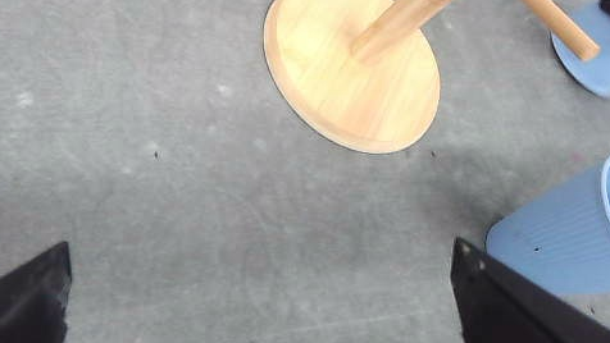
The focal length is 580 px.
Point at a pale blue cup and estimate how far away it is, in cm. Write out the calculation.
Location: (583, 238)
Opposite edges: (570, 179), (570, 293)
Size in pixels = 293 - 179 = 114 px
Physical size ≈ 7.3 cm
Distance = focal length * physical size / size in pixels = 580 * 7.3 / 114 = 37.1 cm
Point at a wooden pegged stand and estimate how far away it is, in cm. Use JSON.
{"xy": [350, 56], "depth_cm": 43.4}
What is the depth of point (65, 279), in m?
0.120
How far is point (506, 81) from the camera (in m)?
0.522
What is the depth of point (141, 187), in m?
0.337
